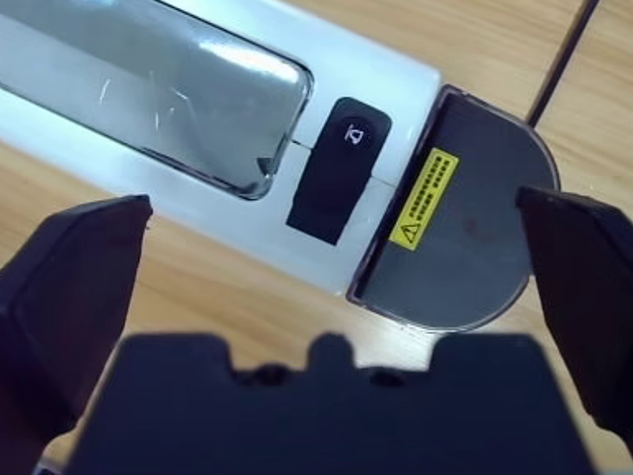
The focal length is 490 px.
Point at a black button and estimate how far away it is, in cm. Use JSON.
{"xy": [341, 168], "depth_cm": 16.2}
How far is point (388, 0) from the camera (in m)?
0.37
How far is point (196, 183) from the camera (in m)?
0.17
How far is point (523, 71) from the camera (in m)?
0.37
